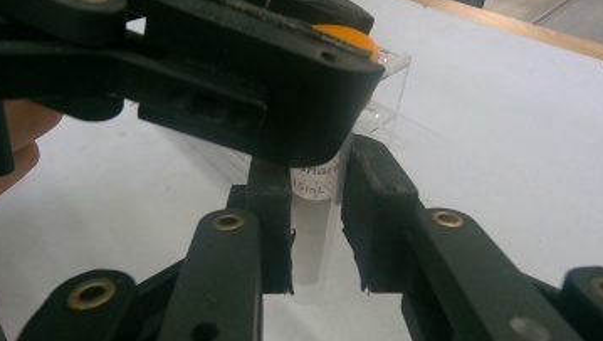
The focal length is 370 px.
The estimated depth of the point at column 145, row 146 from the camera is 10.0 inches.
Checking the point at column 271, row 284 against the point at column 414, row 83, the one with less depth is the point at column 271, row 284.
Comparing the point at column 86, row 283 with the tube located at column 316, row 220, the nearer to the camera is the point at column 86, row 283.
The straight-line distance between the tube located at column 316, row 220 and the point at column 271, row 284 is 0.9 inches.
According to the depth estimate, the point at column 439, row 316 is 2.8 inches from the camera.
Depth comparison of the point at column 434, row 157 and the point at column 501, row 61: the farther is the point at column 501, row 61.
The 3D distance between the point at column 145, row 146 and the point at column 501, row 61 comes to 13.2 inches.
